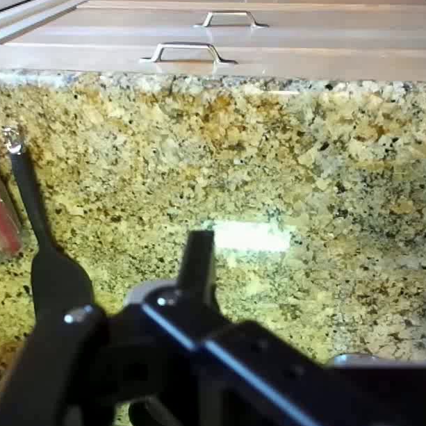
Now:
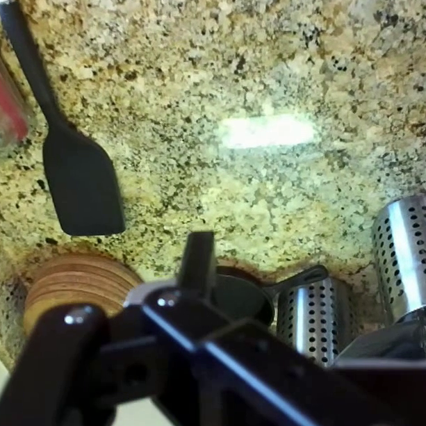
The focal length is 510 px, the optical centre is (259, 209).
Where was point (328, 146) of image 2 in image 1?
[283, 300]
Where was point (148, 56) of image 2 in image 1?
[132, 207]
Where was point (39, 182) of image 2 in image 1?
[25, 287]
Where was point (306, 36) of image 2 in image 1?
[269, 213]
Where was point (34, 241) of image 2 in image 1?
[13, 333]
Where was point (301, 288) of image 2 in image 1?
hidden
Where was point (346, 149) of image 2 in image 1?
[298, 304]
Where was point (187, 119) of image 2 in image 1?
[160, 259]
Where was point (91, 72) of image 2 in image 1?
[82, 211]
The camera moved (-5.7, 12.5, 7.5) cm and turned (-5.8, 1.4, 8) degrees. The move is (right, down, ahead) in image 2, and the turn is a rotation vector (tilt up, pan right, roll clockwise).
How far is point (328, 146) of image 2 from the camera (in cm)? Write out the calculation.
Match in image 1: (283, 300)
Lens distortion: small
With the camera's turn undone = (283, 300) rotated by (5.8, -1.4, -8) degrees = (279, 244)
Parallax in y = 244 - 146 = 98 px
Pixels from centre = 244 - 209 = 35 px
Depth = (focal length · move down - pixels from centre · move ahead) / parallax = (510 · 12.5 - 35 · 7.5) / 98 = (6375 - 262.5) / 98 = 6112.5 / 98 = 62.4 cm
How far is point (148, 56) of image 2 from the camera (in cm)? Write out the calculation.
Match in image 1: (132, 207)
Lens distortion: small
With the camera's turn undone = (132, 207) rotated by (5.8, -1.4, -8) degrees = (116, 174)
Parallax in y = 174 - 56 = 118 px
Pixels from centre = 174 - 209 = -35 px
Depth = (focal length · move down - pixels from centre · move ahead) / parallax = (510 · 12.5 - (-35) · 7.5) / 118 = (6375 - (-262.5)) / 118 = 6637.5 / 118 = 56.2 cm
